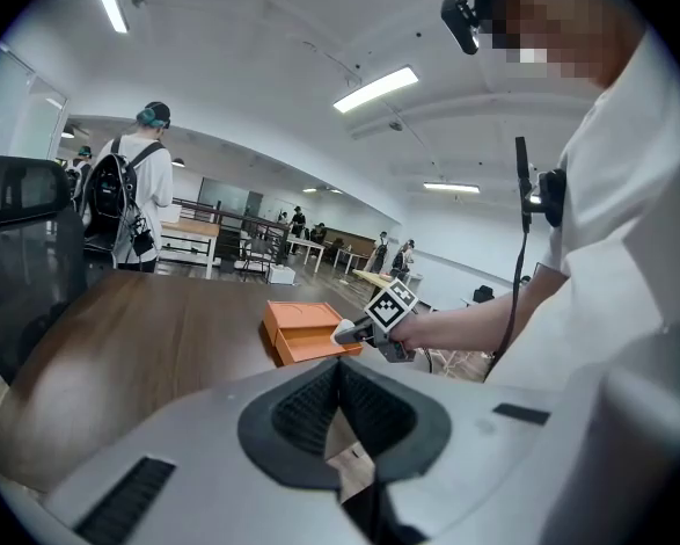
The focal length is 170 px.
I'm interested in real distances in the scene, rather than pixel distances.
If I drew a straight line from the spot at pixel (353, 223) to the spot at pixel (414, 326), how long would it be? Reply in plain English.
My estimate is 5.81 m.
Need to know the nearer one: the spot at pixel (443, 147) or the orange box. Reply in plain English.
The orange box is closer to the camera.
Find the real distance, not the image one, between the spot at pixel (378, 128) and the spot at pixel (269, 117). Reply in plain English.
I get 2.09 m.
